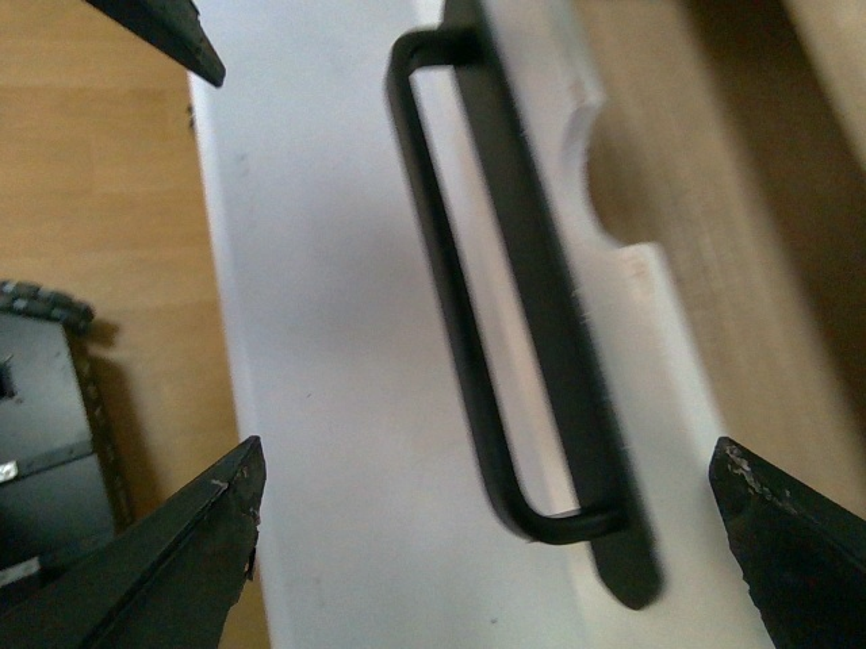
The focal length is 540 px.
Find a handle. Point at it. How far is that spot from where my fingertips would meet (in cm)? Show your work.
Where the fingertips would meet: pixel (475, 451), depth ≈ 10.0 cm
Handle: pixel (609, 519), depth ≈ 14.2 cm
Forward = object depth − fingertip depth = 14.2 − 10.0 = 4.2 cm
Right of the fingertips ≈ 3.9 cm
Down from the fingertips ≈ 2.8 cm
Straight-line distance = √(forward² + right² + down²) = √(4.2² + 3.9² + 2.8²) = 6.4 cm
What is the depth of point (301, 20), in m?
0.38
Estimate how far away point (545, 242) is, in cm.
15.5
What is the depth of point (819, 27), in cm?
15.7
